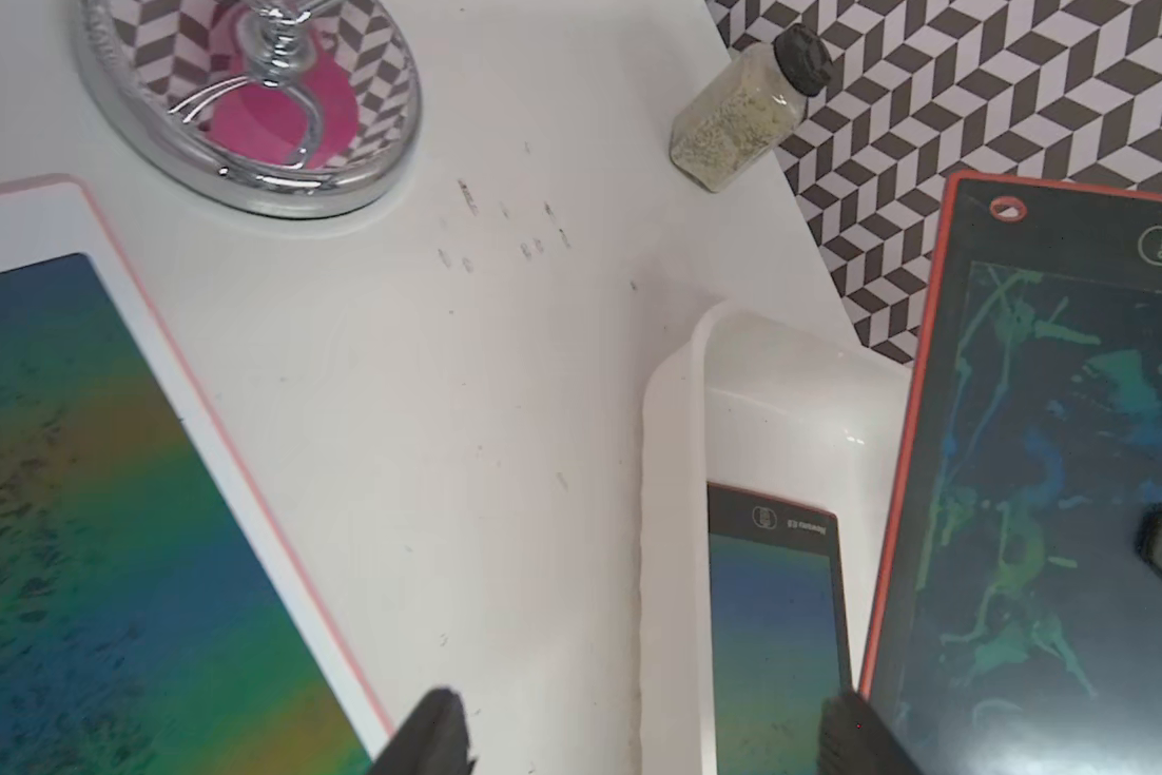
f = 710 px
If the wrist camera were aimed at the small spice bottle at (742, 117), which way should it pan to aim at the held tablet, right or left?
Right.
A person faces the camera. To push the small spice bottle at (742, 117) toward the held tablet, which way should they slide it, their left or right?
Left.
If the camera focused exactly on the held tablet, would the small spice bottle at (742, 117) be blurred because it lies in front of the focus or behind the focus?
Behind the focus.
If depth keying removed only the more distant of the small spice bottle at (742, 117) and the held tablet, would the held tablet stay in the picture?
Yes.
